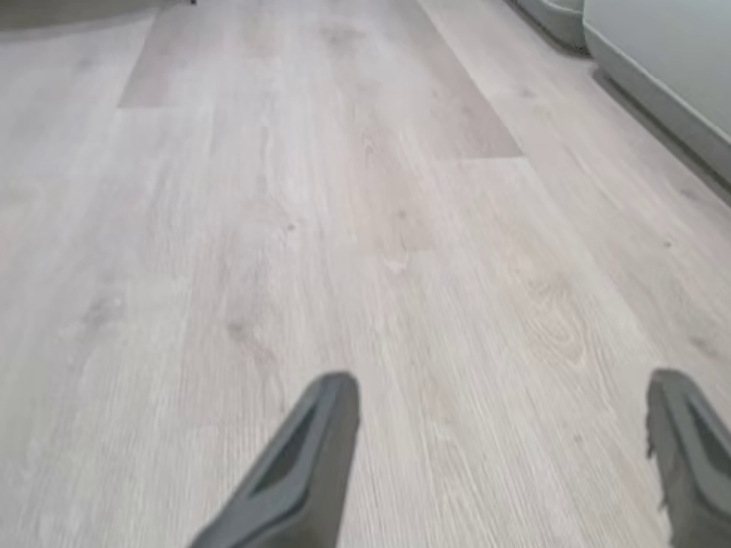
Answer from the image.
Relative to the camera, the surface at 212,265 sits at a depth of 1043 millimeters.
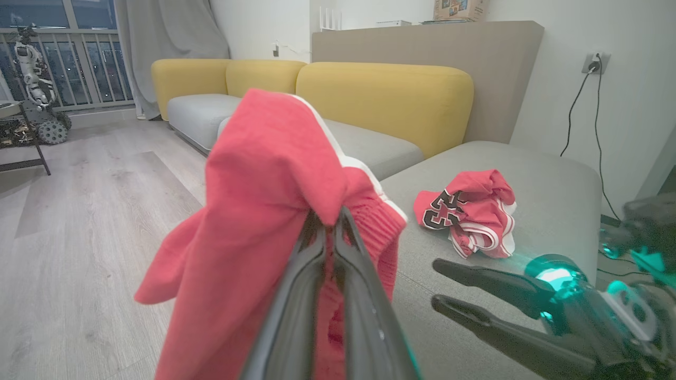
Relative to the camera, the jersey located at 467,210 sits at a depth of 462 millimeters.
